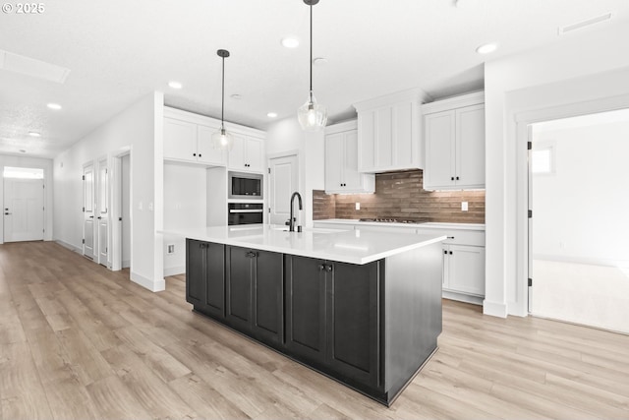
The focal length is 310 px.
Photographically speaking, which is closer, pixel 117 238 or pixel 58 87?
pixel 58 87

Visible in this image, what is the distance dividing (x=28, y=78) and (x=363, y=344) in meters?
4.75

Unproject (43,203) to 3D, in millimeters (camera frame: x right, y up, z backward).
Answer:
(-8383, 213, -9555)

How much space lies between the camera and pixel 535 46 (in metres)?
2.97

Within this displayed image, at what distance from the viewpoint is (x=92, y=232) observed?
645cm

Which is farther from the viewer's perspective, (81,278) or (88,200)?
(88,200)

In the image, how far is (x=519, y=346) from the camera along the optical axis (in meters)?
2.52

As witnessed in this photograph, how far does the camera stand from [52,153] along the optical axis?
8.80m

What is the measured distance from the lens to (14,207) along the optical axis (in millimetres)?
9023

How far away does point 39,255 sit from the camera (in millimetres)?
6957

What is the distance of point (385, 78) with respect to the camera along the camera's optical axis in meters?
3.74

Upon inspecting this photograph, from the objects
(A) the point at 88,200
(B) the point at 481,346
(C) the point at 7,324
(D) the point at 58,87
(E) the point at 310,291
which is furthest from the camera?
(A) the point at 88,200

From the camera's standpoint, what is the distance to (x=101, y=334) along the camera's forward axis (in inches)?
108

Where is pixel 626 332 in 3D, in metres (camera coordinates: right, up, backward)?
(2.77, -1.09, -2.74)

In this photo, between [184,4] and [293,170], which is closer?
[184,4]

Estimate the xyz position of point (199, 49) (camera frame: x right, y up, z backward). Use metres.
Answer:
(-1.14, 1.59, -3.06)

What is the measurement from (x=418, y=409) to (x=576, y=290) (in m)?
3.59

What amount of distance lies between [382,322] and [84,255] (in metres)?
7.76

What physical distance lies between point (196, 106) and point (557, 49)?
4.60 metres

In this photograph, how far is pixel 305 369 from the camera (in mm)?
2158

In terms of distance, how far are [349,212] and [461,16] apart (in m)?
3.56

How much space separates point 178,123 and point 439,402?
454 cm

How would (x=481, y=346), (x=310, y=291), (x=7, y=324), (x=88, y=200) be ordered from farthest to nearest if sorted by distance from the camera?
(x=88, y=200) > (x=7, y=324) > (x=481, y=346) > (x=310, y=291)
